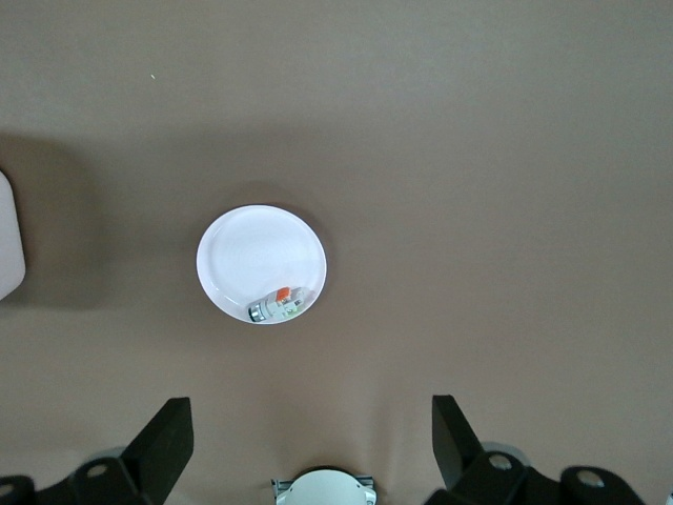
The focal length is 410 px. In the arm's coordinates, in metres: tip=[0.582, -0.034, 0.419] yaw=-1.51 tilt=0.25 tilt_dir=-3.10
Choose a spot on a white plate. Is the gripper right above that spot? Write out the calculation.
White plate: pixel (248, 258)
Where the gripper would land: (329, 189)
Offset right in the picture: about -0.117 m
Offset up in the picture: about -0.099 m
Picture right, in the arm's axes = (cos(yaw), sin(yaw)) = (cos(-1.51), sin(-1.51)) = (0.061, -0.998)
Picture up, in the arm's axes = (-sin(yaw), cos(yaw)) = (0.998, 0.061)
Move = offset right * picture right + offset up * picture up = -0.117 * (0.061, -0.998) + (-0.099) * (0.998, 0.061) = (-0.106, 0.111) m
Target = tip + move = (0.582, -0.034) + (-0.106, 0.111) = (0.476, 0.077) m
Distance to move = sqrt((-0.106)^2 + 0.111^2) = 0.153 m
Lined up (within 0.02 m)? 0.153 >= 0.02, so no
